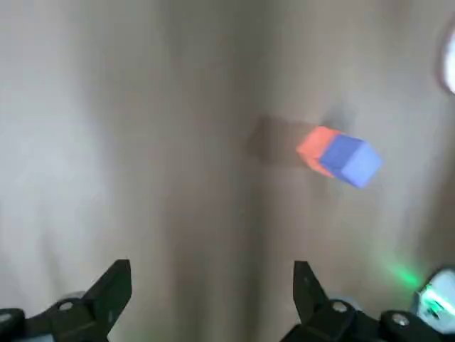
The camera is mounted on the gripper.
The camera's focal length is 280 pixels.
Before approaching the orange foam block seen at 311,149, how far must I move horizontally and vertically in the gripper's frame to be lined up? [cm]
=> 15.2 centimetres to the right, 5.3 centimetres up
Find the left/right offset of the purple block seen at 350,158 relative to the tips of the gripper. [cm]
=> 18.9 centimetres to the right
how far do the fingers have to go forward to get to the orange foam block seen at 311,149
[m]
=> around 0.355 metres
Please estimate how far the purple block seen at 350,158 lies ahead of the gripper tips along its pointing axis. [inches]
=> around 10.9 inches
